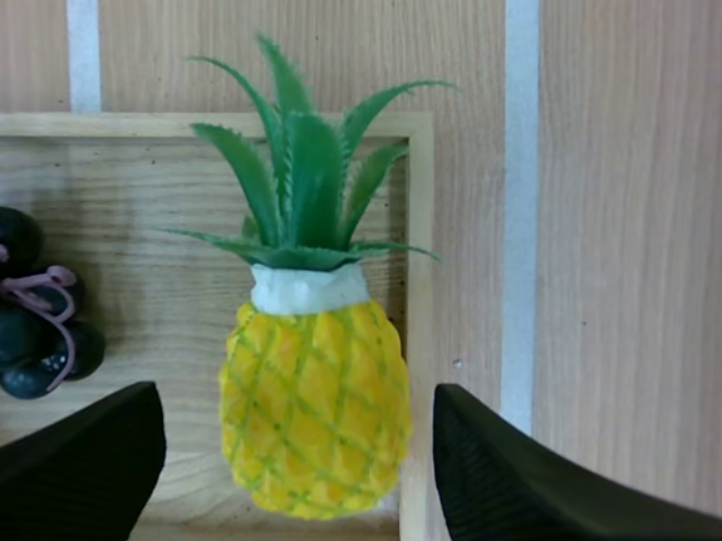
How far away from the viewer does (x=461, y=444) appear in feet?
0.314

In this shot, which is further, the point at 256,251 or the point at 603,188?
the point at 603,188

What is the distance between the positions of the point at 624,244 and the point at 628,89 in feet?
0.180

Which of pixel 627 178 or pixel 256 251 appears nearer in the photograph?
pixel 256 251

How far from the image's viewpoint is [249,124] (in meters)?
0.157

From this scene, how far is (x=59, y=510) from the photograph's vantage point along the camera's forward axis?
0.251 feet

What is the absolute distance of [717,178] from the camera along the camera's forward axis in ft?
0.574

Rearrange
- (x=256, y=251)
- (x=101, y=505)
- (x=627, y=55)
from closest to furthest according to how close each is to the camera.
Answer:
(x=101, y=505), (x=256, y=251), (x=627, y=55)

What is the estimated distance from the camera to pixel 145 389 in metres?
0.109

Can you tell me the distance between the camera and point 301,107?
0.117m

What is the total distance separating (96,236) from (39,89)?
0.062 m

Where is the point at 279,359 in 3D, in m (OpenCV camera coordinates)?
(-0.021, 0.023, 0.124)

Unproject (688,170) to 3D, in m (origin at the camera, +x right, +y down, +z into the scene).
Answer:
(0.117, -0.036, 0.175)

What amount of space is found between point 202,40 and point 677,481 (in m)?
0.243

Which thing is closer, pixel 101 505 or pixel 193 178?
pixel 101 505

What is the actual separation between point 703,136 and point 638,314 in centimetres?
6.7

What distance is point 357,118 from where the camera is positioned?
127 millimetres

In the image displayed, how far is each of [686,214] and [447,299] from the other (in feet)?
0.298

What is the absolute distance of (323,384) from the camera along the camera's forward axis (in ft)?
0.400

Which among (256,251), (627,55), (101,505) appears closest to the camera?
(101,505)

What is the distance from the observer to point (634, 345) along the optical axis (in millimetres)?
181

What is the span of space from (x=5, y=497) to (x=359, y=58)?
0.162 m

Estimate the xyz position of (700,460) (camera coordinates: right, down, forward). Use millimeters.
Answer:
(128, 72, 184)
